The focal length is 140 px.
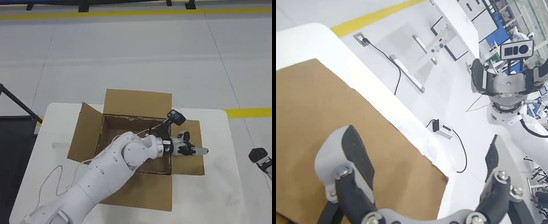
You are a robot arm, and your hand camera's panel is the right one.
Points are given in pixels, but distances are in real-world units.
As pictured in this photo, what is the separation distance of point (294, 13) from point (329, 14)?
279mm

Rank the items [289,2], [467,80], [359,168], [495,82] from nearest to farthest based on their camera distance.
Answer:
[359,168], [495,82], [289,2], [467,80]

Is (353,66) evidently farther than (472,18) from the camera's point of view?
No

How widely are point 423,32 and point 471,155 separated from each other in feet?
6.52

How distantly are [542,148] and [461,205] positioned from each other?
1.40 meters

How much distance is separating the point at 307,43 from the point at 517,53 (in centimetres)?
45.7

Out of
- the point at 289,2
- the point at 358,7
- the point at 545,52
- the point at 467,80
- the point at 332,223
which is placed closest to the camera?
the point at 332,223

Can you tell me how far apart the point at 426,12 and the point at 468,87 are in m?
1.56

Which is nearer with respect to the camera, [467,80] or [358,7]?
[358,7]

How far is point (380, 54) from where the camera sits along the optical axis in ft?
4.78

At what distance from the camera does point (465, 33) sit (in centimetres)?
118.2

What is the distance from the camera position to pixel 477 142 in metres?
2.10

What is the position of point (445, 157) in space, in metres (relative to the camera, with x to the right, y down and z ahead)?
(0.120, 0.158, 0.475)

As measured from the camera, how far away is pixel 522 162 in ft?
10.92

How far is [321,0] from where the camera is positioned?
1249 mm

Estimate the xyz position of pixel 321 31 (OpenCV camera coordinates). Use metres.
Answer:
(-0.215, -0.189, 0.363)

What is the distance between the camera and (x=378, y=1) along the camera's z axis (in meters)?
1.82

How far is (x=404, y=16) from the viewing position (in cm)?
210.8

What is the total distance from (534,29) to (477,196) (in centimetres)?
563.2

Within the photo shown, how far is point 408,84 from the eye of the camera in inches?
61.56

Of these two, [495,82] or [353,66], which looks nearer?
[495,82]

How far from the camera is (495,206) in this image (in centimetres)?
5.9

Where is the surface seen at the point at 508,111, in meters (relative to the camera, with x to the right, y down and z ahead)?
(0.230, -0.002, 0.317)
